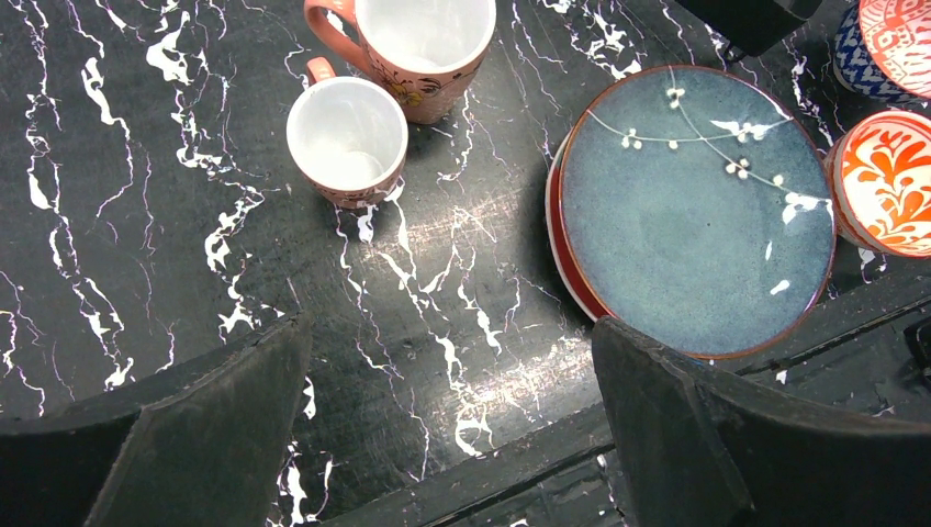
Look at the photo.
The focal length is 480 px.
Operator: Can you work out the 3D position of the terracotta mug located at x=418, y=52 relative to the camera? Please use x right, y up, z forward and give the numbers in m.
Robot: -0.022, 0.124, 0.271
